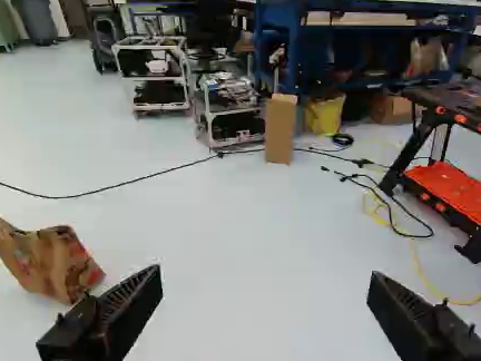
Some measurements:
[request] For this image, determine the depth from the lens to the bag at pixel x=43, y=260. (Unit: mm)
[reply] Close to 1081 millimeters.
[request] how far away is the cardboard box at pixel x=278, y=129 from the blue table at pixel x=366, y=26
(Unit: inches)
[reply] I get 41.1 inches.
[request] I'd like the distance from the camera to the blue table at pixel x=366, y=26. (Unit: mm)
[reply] Roughly 1982 millimeters from the viewpoint.
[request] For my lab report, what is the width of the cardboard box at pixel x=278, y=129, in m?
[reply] 0.206 meters
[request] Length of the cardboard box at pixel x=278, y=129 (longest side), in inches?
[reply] Around 18.9 inches long.
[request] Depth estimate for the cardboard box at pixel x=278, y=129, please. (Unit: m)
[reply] I'd estimate 1.910 meters.
